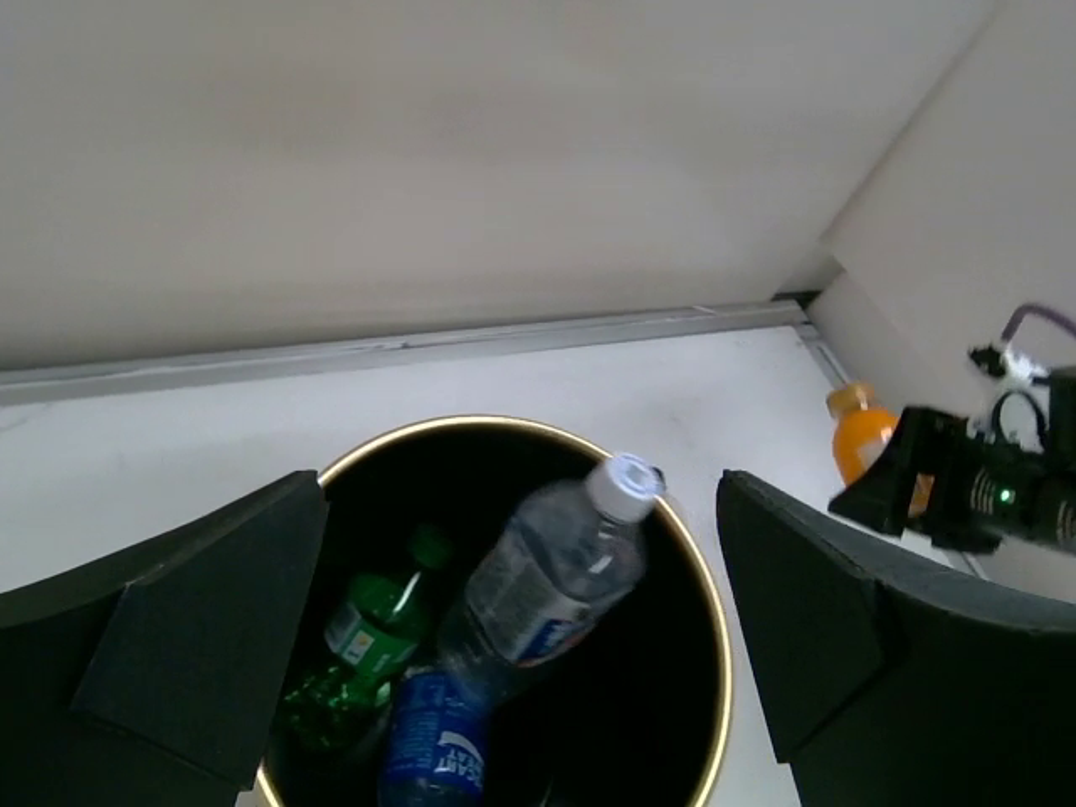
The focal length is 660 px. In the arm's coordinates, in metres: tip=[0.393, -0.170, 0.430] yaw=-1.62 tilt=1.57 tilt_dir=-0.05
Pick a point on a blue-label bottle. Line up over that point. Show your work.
Blue-label bottle: at (429, 740)
Spot straight below the gripper: (380, 759)
Gap right in the picture: about 0.025 m
Gap up in the picture: about 0.008 m
Picture right, in the arm's axes = (cos(yaw), sin(yaw)) = (cos(-1.62), sin(-1.62)) = (-0.049, -0.999)
Picture up, in the arm's axes = (-sin(yaw), cos(yaw)) = (0.999, -0.049)
Move = gap right * picture right + gap up * picture up = 0.025 * (-0.049, -0.999) + 0.008 * (0.999, -0.049) = (0.007, -0.025) m
Target = tip + move = (0.393, -0.170) + (0.007, -0.025) = (0.400, -0.195) m
Length of the move = sqrt(0.007^2 + (-0.025)^2) = 0.026 m
Lined up already (within 0.02 m)? 0.026 >= 0.02, so no
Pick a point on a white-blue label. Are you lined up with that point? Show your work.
White-blue label: at (542, 584)
Spot straight below the gripper: (380, 759)
Gap right in the picture: about 0.058 m
Gap up in the picture: about 0.060 m
Picture right, in the arm's axes = (cos(yaw), sin(yaw)) = (cos(-1.62), sin(-1.62)) = (-0.049, -0.999)
Picture up, in the arm's axes = (-sin(yaw), cos(yaw)) = (0.999, -0.049)
Move = gap right * picture right + gap up * picture up = 0.058 * (-0.049, -0.999) + 0.060 * (0.999, -0.049) = (0.057, -0.061) m
Target = tip + move = (0.393, -0.170) + (0.057, -0.061) = (0.450, -0.231) m
Length of the move = sqrt(0.057^2 + (-0.061)^2) = 0.083 m
Lined up (within 0.02 m)? 0.083 >= 0.02, so no
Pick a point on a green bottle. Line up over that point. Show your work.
Green bottle: at (358, 629)
Spot straight below the gripper: (380, 759)
Gap right in the picture: about -0.025 m
Gap up in the picture: about 0.068 m
Picture right, in the arm's axes = (cos(yaw), sin(yaw)) = (cos(-1.62), sin(-1.62)) = (-0.049, -0.999)
Picture up, in the arm's axes = (-sin(yaw), cos(yaw)) = (0.999, -0.049)
Move = gap right * picture right + gap up * picture up = -0.025 * (-0.049, -0.999) + 0.068 * (0.999, -0.049) = (0.069, 0.022) m
Target = tip + move = (0.393, -0.170) + (0.069, 0.022) = (0.462, -0.148) m
Length of the move = sqrt(0.069^2 + 0.022^2) = 0.072 m
Lined up already (within 0.02 m)? 0.072 >= 0.02, so no
